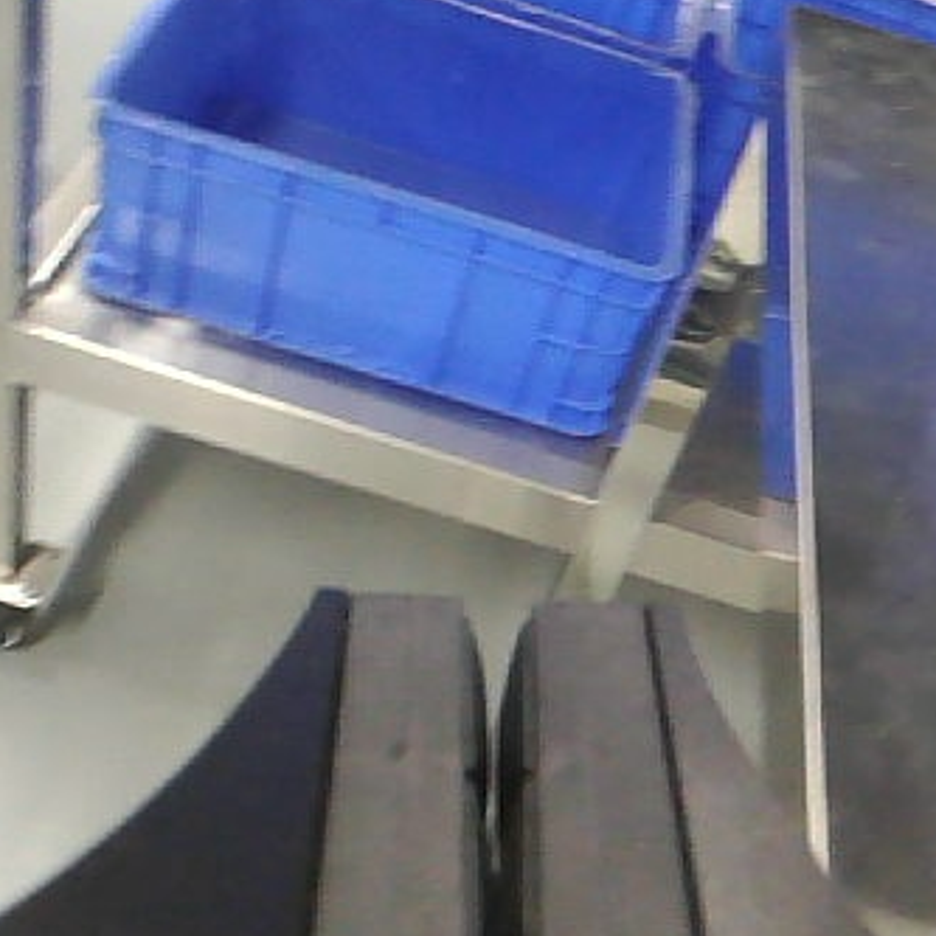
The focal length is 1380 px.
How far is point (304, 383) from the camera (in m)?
1.035
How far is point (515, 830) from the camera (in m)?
0.091
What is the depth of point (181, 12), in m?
1.059
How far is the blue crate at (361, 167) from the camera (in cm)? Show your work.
True size ≈ 42.2 cm
Edges: (102, 92), (685, 262)
Size in pixels = sqrt((685 - 102)^2 + (262 - 92)^2) = 607 px
Distance from the camera = focal length * true size / size in pixels = 1380 * 42.2 / 607 = 95.9 cm
